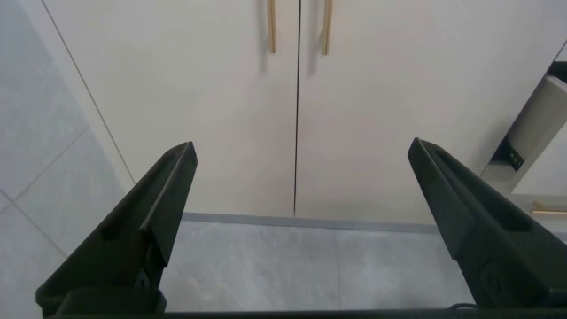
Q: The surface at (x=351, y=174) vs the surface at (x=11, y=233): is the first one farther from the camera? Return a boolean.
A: True
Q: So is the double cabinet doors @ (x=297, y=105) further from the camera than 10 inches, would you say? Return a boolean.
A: True
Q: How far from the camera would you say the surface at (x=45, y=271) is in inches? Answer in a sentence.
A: The camera is separated from the surface at (x=45, y=271) by 20 inches.
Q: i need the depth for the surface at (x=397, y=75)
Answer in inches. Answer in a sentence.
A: The range from the camera to the surface at (x=397, y=75) is 18 inches.
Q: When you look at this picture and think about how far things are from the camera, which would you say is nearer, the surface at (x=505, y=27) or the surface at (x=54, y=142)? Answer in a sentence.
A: Out of the surface at (x=505, y=27) and the surface at (x=54, y=142), closest to the camera is the surface at (x=505, y=27).
